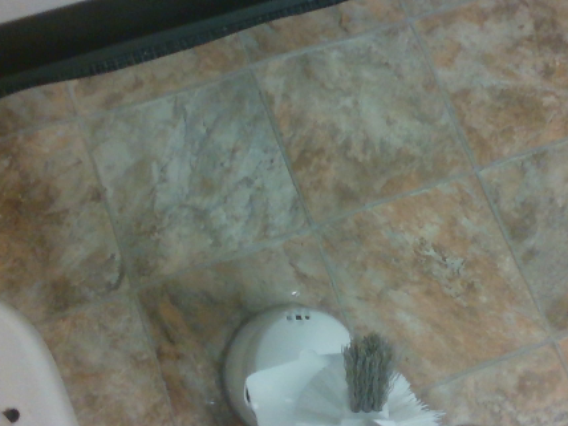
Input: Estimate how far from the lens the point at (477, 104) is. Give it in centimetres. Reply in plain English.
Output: The camera's distance to the point at (477, 104) comes out to 82.0 cm.
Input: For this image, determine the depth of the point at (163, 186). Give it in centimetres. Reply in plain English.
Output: By my estimate, the point at (163, 186) is 77.6 cm from the camera.
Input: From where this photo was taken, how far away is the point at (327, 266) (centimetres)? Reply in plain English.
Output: Along the camera's viewing axis, the point at (327, 266) is 76.5 cm out.
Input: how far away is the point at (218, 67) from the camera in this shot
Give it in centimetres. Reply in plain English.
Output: Measured from the camera, the point at (218, 67) is 81.7 cm away.
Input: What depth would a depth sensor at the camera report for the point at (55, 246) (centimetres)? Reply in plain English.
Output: The point at (55, 246) is at a depth of 75.4 cm.
